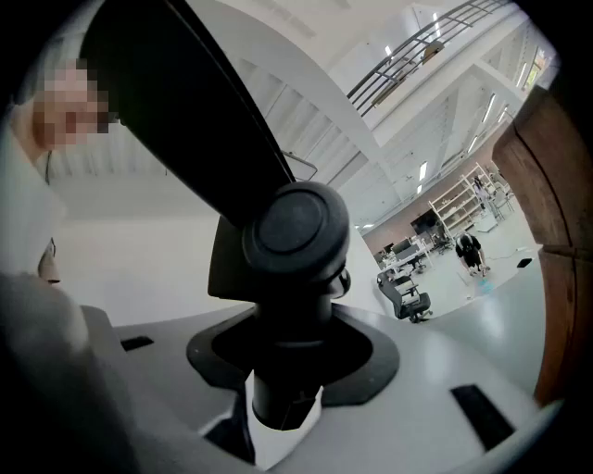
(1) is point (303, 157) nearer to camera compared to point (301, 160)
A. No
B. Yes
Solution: A. No
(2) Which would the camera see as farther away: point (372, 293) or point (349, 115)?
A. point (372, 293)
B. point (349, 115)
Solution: A. point (372, 293)
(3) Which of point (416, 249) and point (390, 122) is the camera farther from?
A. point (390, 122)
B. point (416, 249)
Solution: B. point (416, 249)
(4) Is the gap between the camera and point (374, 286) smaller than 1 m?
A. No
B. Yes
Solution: A. No
